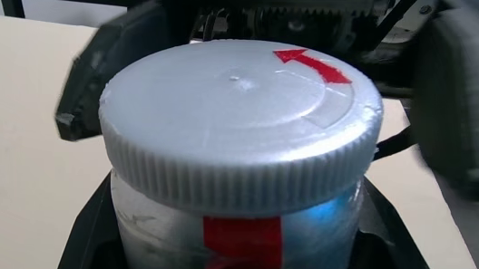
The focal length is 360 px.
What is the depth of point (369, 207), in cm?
8.6
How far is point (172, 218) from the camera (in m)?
0.072
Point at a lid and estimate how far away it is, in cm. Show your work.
Pixel: (230, 128)
Edge pixels: (102, 128), (379, 128)
Size in the image = 379 - 102 = 277 px
True size ≈ 5.6 cm
Distance from the camera = focal length · true size / size in the image = 360 · 5.6 / 277 = 7.3 cm
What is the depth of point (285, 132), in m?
0.068
